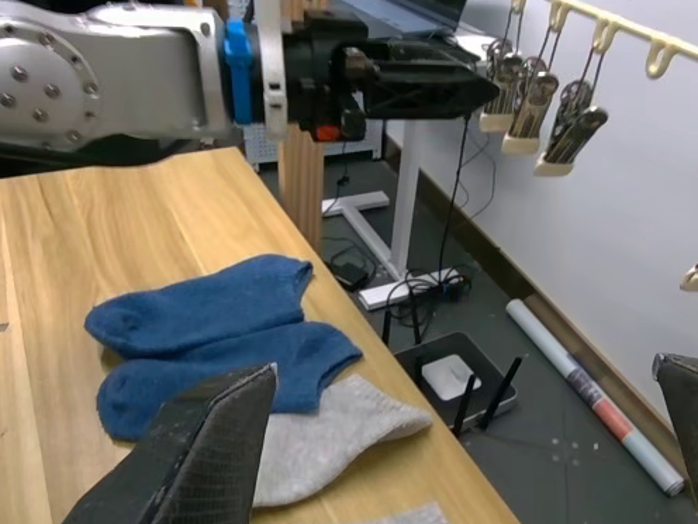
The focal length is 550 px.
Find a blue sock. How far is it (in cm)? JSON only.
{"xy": [254, 295], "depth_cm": 47.1}
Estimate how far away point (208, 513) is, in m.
0.073
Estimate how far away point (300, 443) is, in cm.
36.1
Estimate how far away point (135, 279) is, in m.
0.481
